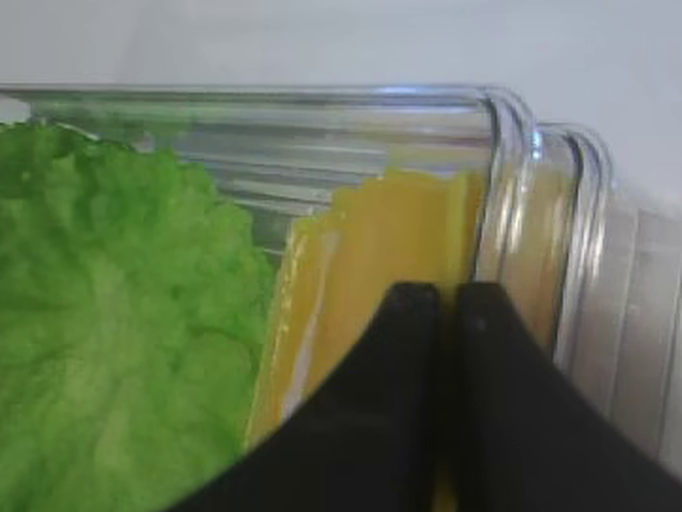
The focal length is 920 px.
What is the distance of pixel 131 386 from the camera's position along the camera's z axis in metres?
0.247

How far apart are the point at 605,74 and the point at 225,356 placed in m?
0.112

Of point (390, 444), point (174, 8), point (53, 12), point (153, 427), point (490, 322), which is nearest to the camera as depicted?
point (390, 444)

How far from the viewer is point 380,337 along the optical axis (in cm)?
10.1

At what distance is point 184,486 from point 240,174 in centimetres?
7.5

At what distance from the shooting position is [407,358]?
0.096 m

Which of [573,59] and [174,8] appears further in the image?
[174,8]

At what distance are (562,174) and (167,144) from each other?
13.5 centimetres

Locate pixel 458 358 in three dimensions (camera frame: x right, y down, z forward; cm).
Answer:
(1.3, 1.1, 10.4)

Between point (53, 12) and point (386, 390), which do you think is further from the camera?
point (53, 12)

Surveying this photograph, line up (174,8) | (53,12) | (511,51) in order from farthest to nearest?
(53,12) → (174,8) → (511,51)

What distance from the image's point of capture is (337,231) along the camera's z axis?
199 millimetres

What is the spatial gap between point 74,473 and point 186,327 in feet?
0.160

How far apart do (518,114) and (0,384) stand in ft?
0.606

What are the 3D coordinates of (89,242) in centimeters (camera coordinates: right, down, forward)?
(-6.8, -0.4, 26.5)

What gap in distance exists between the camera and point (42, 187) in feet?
0.869

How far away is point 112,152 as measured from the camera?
0.264 meters

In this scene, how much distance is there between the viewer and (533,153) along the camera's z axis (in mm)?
132

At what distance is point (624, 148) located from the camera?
0.193m

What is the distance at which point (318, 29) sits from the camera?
0.892 feet

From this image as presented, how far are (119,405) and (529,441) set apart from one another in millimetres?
185

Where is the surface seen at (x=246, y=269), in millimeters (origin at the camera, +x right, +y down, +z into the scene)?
(-23, 3, 230)

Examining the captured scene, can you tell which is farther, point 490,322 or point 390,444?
point 490,322
